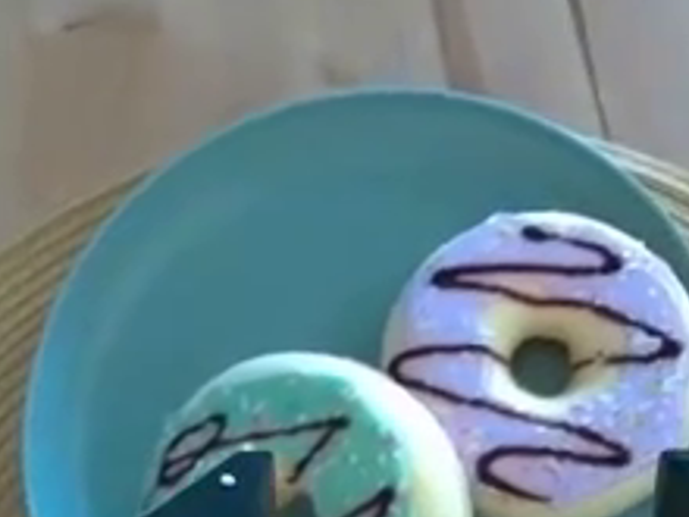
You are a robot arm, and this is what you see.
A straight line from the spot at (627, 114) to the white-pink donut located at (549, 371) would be 95 mm long.
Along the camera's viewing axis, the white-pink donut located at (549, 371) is 264 mm out.
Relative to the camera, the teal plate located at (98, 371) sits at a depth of 285 mm.
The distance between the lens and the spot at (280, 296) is 293 mm.
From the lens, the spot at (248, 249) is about 298 mm away.
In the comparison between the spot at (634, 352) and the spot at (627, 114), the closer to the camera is the spot at (634, 352).
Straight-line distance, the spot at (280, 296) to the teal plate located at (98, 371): 55 mm.
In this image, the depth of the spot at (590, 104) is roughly 316 mm.
